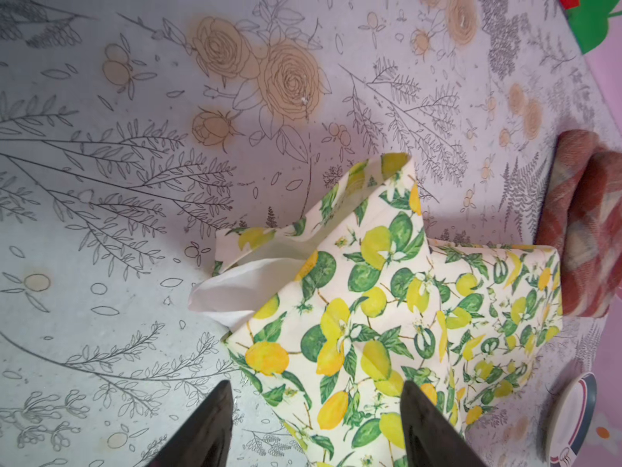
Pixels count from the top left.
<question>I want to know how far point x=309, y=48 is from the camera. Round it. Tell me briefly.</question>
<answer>The estimated depth of point x=309, y=48 from the camera is 17 cm.</answer>
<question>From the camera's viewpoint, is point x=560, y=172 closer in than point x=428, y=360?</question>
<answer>nope</answer>
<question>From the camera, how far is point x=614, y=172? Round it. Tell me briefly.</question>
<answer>Point x=614, y=172 is at a depth of 30 cm.</answer>
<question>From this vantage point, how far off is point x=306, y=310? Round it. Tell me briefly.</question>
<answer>In camera coordinates, point x=306, y=310 has a depth of 13 cm.</answer>
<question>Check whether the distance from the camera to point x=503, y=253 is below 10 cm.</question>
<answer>nope</answer>
